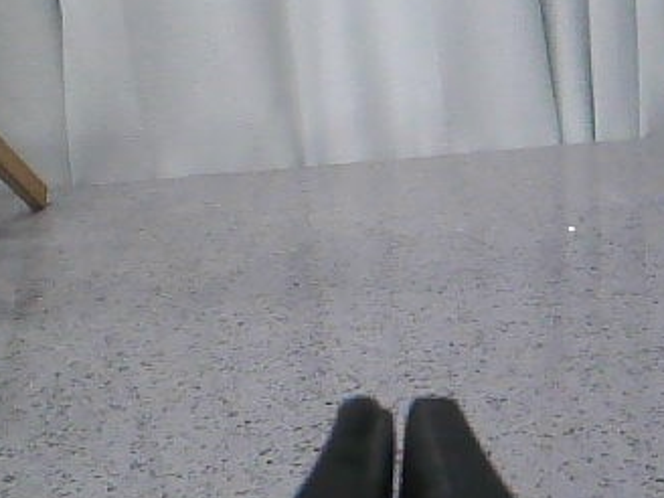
In this picture, how far from the camera is the spot at pixel x=7, y=92?
A) 0.768 m B) 1.318 m
=> A) 0.768 m
Quick one: the spot at pixel x=167, y=140 or the spot at pixel x=662, y=474, which is farther out from the camera?
A) the spot at pixel x=167, y=140 B) the spot at pixel x=662, y=474
=> A) the spot at pixel x=167, y=140
Is the spot at pixel x=640, y=326 less than 1 m away from where the picture was taken?
A) Yes B) No
=> A) Yes
Tell me the distance from the viewpoint to the spot at pixel x=545, y=55.
A) 1.556 m B) 2.270 m C) 1.066 m D) 0.731 m
=> D) 0.731 m
Can you tell how far the spot at pixel x=353, y=81 is from the camera?
A) 0.752 m B) 0.359 m
=> A) 0.752 m
please estimate depth for the spot at pixel x=577, y=294
A) 0.300 m B) 0.463 m C) 0.195 m
=> B) 0.463 m
If I drew a straight line from the spot at pixel x=545, y=55 to the spot at pixel x=577, y=294, how long would it be?
A) 0.317 m B) 0.548 m C) 1.635 m D) 0.947 m
=> A) 0.317 m
